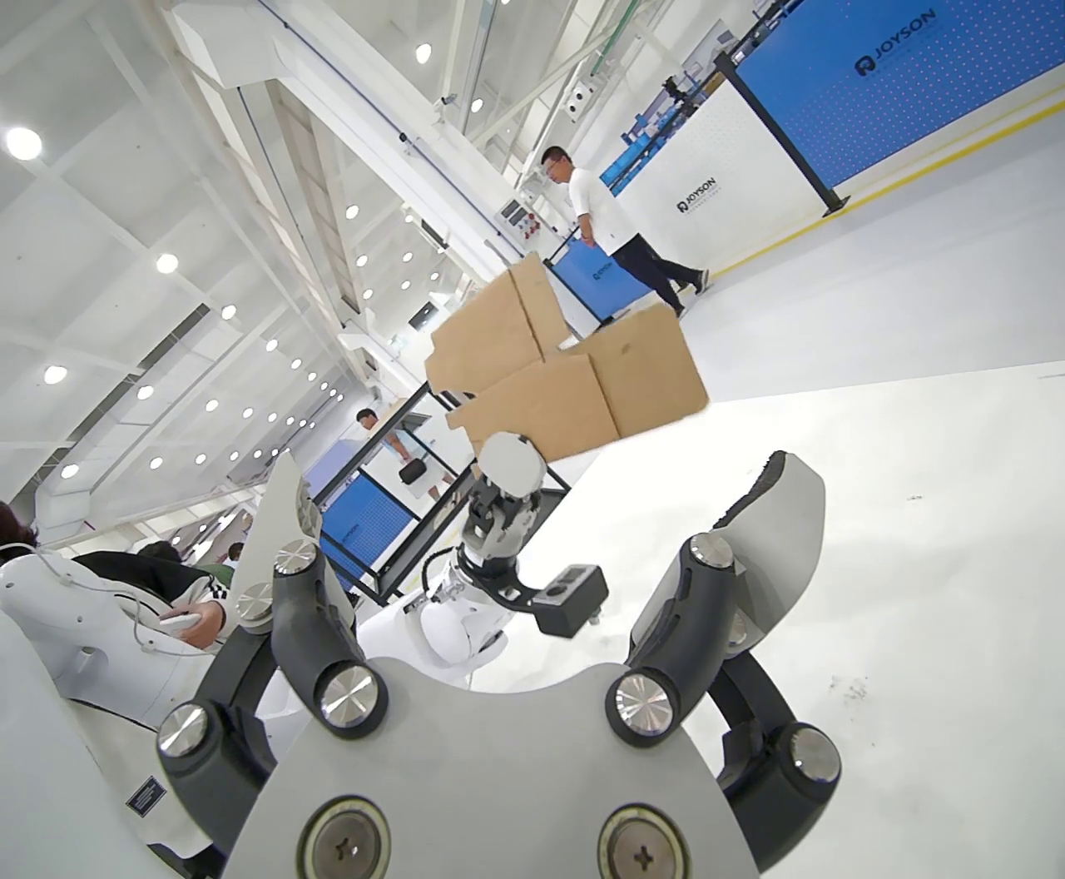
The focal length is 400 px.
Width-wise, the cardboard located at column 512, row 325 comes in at 2.8 in.
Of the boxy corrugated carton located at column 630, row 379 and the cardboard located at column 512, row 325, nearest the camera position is the boxy corrugated carton.
